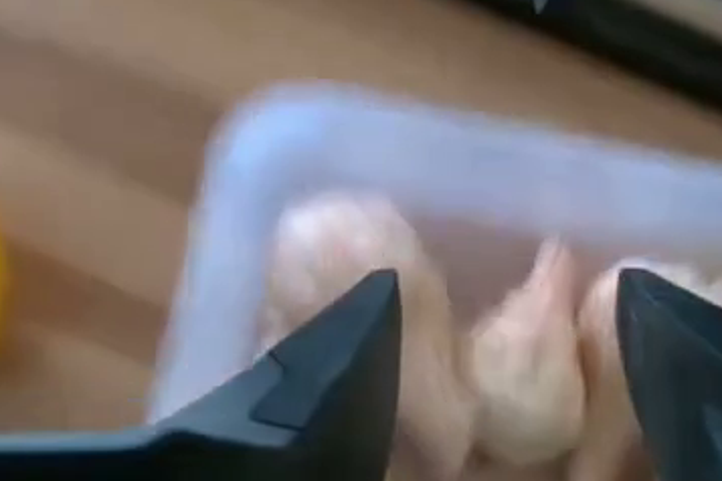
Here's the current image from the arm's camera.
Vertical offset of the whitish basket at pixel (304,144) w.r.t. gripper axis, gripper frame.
1.6 cm up

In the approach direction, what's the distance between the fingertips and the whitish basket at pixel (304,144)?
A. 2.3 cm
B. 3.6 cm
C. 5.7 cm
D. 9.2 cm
B.

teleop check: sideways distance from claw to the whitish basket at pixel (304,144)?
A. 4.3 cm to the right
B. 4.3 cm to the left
B.

